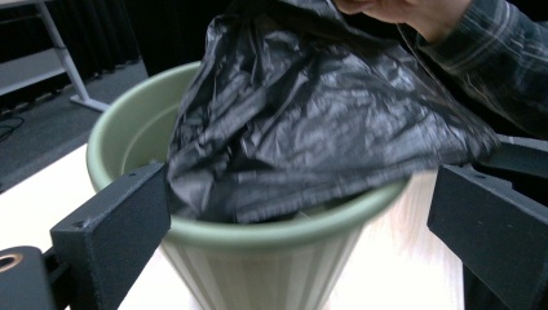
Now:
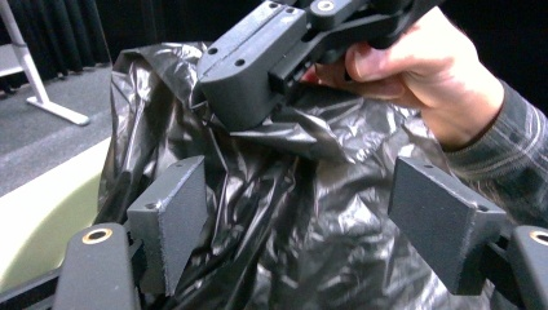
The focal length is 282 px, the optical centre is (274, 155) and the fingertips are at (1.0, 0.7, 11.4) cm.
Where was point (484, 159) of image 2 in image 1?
[463, 48]
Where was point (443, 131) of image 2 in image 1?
[430, 28]
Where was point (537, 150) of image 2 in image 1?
[507, 35]
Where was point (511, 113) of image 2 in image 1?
[479, 3]
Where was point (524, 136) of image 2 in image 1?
[492, 22]
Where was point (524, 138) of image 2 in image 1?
[492, 24]
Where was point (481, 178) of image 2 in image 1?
[467, 70]
